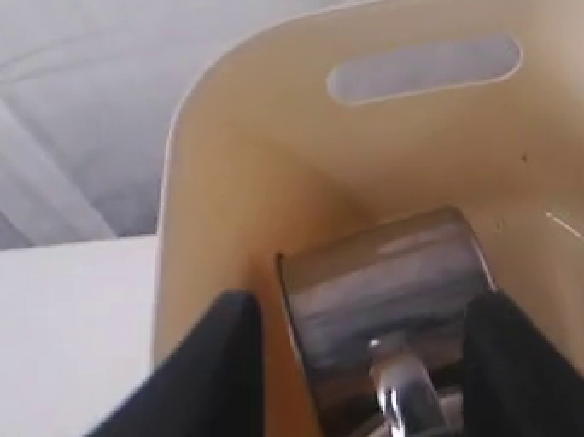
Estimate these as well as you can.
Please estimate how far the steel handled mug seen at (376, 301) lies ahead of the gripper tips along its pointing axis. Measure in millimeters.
164

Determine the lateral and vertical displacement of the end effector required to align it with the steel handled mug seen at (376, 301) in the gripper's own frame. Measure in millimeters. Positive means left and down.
[-7, 95]

